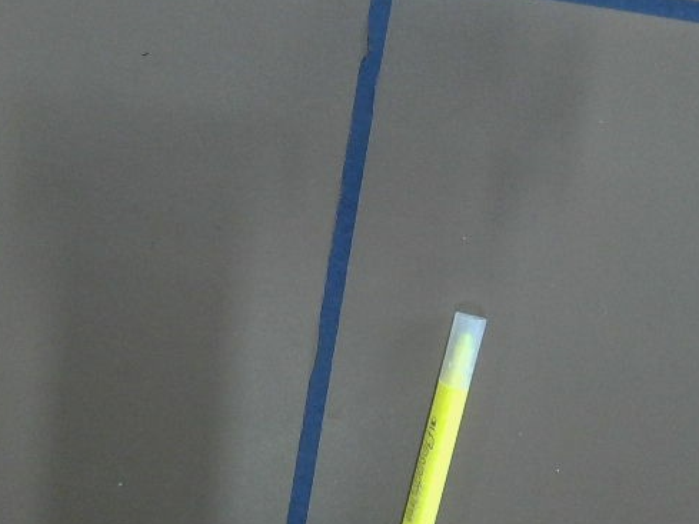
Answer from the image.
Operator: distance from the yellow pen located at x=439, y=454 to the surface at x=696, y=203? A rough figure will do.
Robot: 178 mm.
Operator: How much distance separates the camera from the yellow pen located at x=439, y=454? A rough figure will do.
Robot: 337 mm.
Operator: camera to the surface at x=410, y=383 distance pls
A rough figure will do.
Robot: 336 mm.
